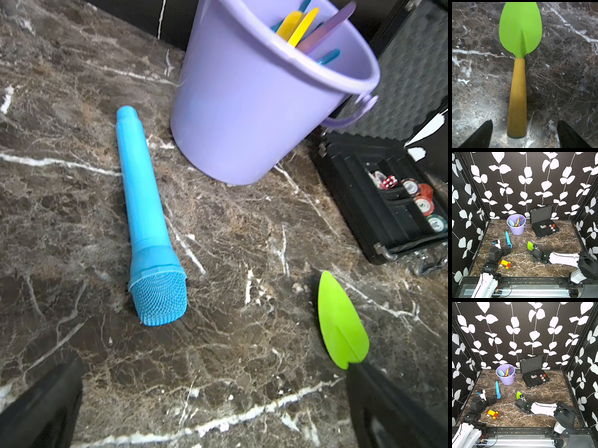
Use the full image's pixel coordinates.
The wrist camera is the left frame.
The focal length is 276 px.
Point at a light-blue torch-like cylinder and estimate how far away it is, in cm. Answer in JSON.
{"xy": [145, 209], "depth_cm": 25.4}
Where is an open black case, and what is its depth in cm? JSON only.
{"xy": [396, 192], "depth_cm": 54.1}
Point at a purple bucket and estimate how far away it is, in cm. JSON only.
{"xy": [234, 107], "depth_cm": 26.1}
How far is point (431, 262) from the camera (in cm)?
50.1
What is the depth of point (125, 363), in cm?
22.0
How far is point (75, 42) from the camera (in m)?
0.380
